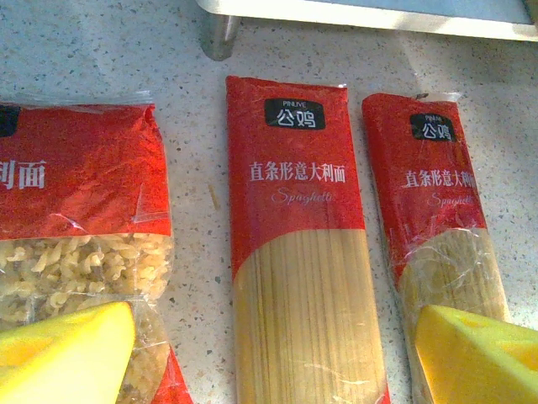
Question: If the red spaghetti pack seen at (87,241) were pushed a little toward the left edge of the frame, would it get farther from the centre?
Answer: Yes.

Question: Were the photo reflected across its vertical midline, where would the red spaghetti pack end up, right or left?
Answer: Right.

